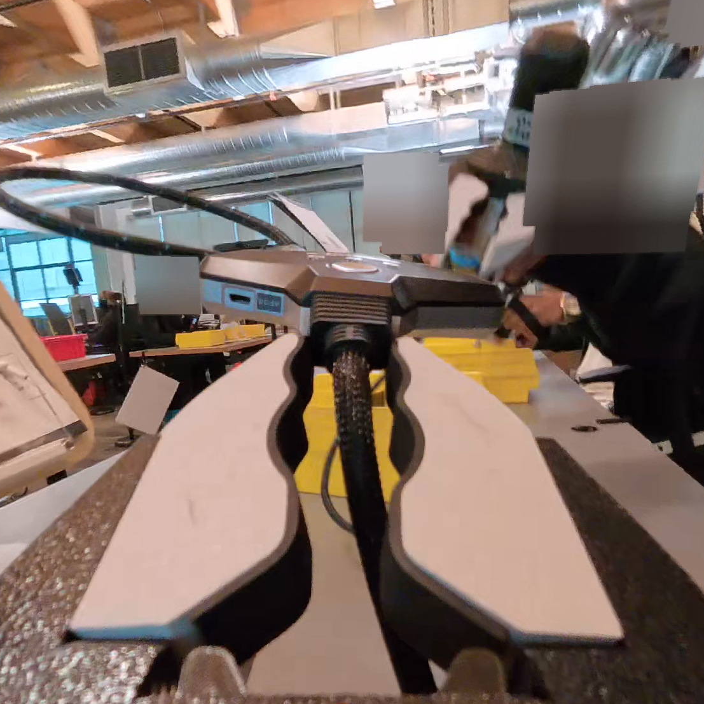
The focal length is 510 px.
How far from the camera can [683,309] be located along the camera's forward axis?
0.43m

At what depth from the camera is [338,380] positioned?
124 mm

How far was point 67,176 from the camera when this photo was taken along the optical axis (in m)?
0.24

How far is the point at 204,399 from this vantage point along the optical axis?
0.333 ft

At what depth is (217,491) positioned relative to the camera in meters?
0.08

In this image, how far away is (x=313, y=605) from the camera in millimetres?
340

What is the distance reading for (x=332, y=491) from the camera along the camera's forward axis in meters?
0.54

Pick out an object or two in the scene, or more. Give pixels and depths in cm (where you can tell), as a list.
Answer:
- black braided cable (353,413)
- dark grey HDMI switch (350,282): 15.1 cm
- open port (238,298): 16.5 cm
